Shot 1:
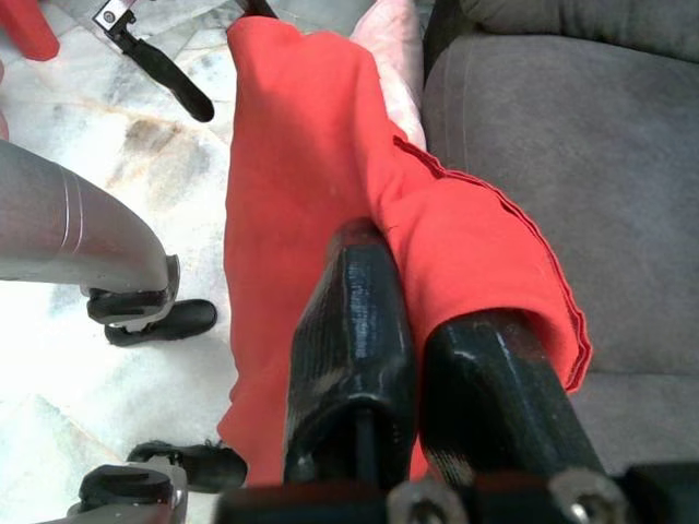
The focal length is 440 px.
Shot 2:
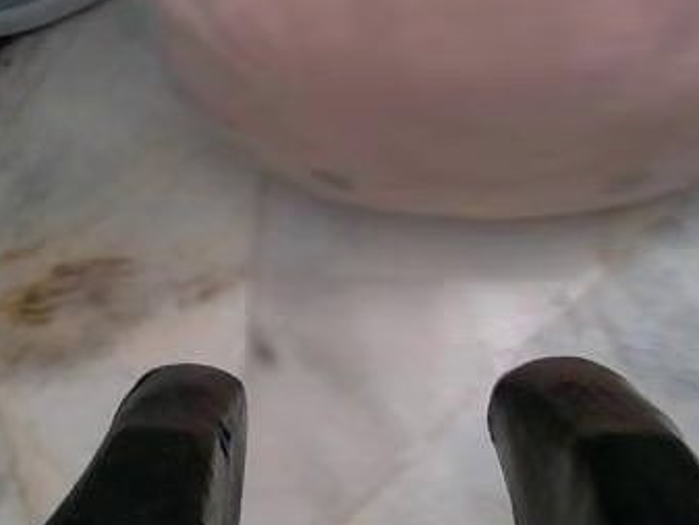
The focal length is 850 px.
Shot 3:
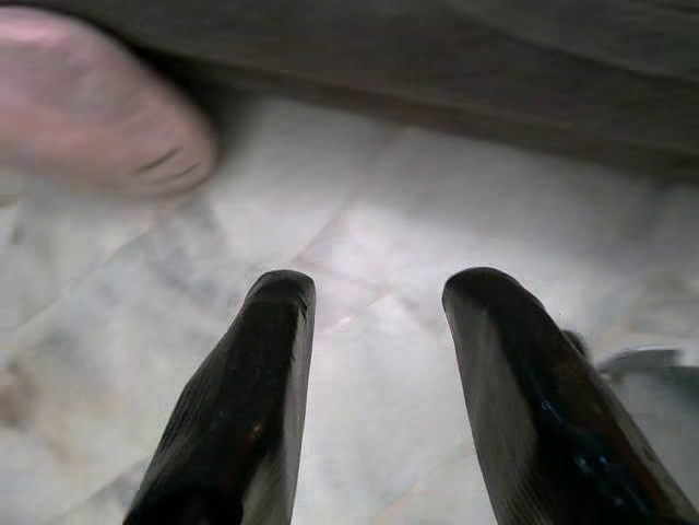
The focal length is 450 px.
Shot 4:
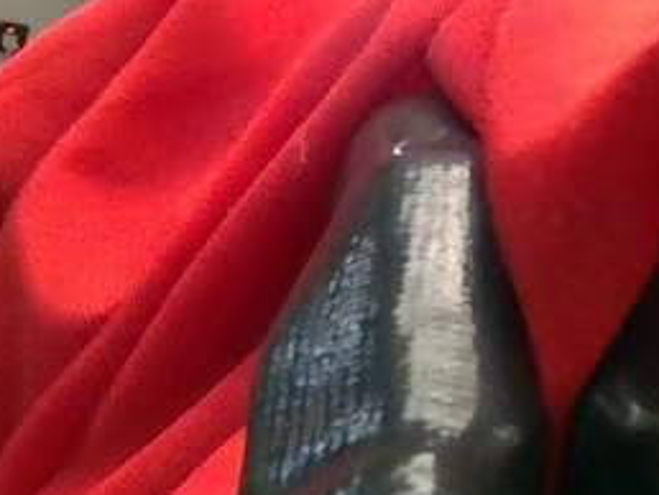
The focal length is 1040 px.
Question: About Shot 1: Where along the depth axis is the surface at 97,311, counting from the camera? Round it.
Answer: 0.46 meters

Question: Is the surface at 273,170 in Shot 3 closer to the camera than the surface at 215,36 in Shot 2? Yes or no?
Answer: No

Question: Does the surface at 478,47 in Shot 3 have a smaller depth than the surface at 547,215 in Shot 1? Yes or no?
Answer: Yes

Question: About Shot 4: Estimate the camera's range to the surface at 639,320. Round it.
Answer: 0.06 meters

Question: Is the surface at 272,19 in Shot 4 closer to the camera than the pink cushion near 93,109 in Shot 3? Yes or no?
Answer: Yes

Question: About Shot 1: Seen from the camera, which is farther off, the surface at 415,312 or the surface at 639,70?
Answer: The surface at 639,70

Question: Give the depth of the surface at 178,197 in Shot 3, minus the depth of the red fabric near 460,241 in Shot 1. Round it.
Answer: 0.66 meters

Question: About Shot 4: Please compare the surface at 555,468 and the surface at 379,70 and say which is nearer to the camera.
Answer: The surface at 555,468

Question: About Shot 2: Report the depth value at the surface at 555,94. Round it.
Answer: 0.42 meters

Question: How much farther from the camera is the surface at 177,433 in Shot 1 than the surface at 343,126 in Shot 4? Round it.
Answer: 0.59 meters

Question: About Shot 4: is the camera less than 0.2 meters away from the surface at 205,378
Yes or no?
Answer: Yes

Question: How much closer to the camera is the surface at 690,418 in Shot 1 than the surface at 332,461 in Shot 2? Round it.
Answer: 0.25 meters

